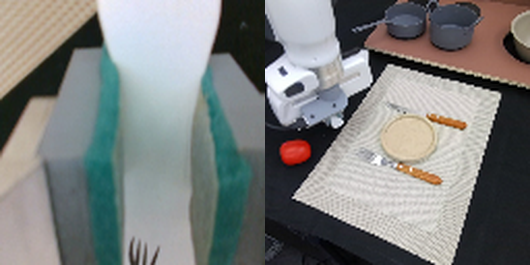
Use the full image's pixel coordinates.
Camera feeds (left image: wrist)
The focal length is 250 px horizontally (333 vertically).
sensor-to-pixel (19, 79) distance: 121 mm
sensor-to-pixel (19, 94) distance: 124 mm
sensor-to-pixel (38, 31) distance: 114 mm
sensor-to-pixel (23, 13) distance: 111 mm
